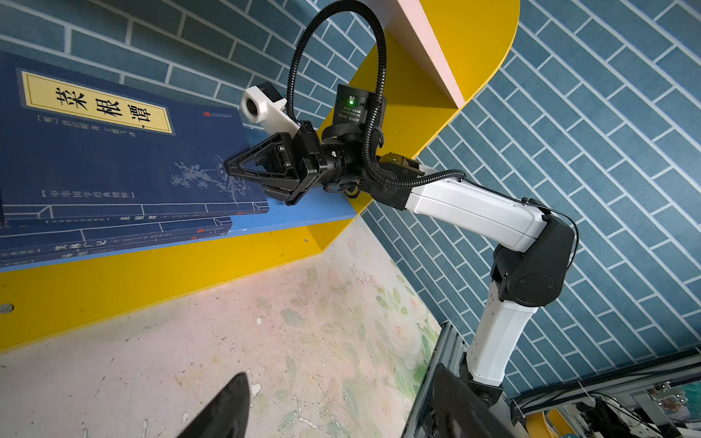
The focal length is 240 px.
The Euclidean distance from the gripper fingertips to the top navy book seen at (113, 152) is 249 mm.
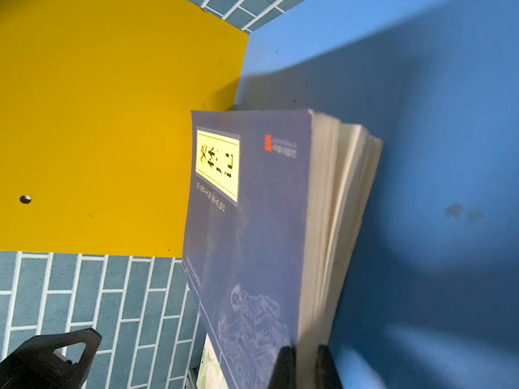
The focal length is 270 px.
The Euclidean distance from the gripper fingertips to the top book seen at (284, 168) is 62 mm.
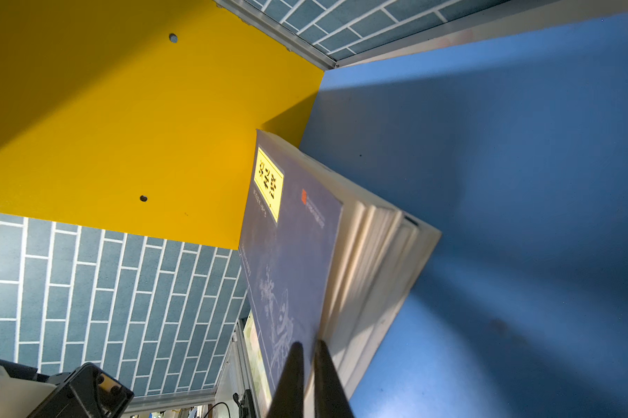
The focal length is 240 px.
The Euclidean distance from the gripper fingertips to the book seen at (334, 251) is 42 mm.
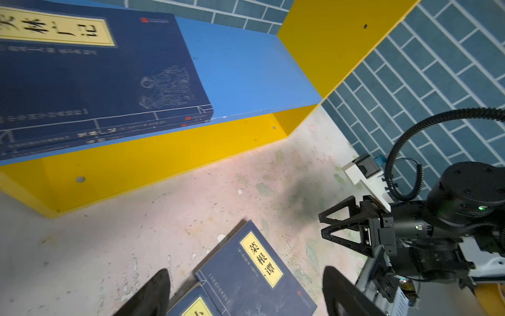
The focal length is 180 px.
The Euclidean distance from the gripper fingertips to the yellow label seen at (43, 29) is 248 mm.
